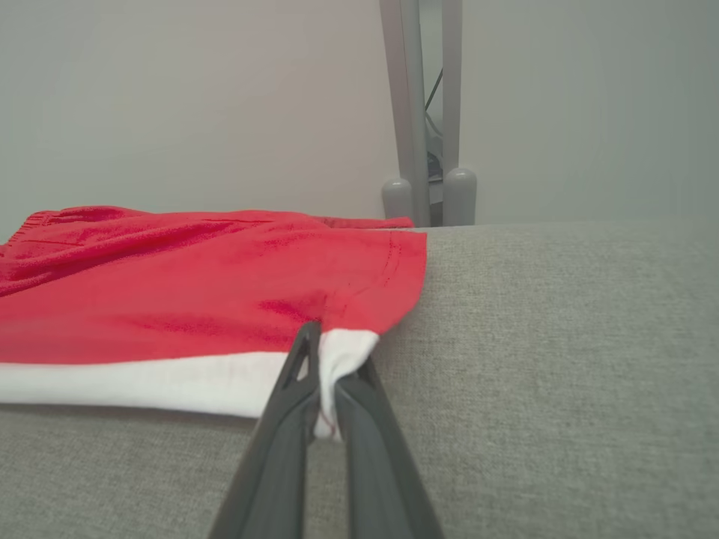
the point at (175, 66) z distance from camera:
16 inches
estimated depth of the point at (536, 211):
18 inches
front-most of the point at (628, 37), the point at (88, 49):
the point at (628, 37)
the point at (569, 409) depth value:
5 inches
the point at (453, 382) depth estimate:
5 inches
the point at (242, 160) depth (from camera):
18 inches
